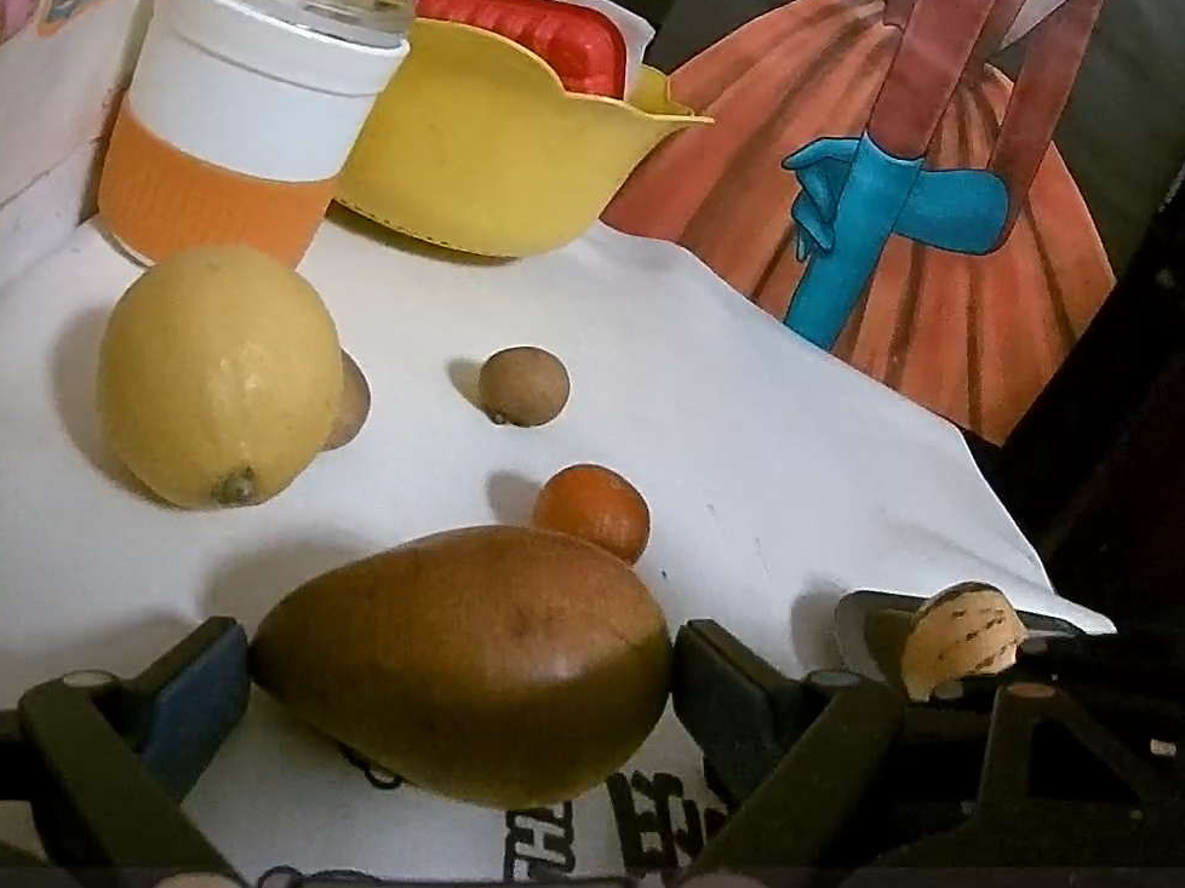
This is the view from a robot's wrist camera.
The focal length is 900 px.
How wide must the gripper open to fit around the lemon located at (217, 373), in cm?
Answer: 5.5 cm
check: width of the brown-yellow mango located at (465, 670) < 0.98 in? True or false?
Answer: false
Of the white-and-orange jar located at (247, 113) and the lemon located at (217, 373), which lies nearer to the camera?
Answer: the lemon
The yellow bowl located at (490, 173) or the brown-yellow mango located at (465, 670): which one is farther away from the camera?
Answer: the yellow bowl
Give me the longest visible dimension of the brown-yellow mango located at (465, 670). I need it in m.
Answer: 0.069 m
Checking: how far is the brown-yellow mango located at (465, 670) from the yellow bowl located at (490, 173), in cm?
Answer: 24.9 cm
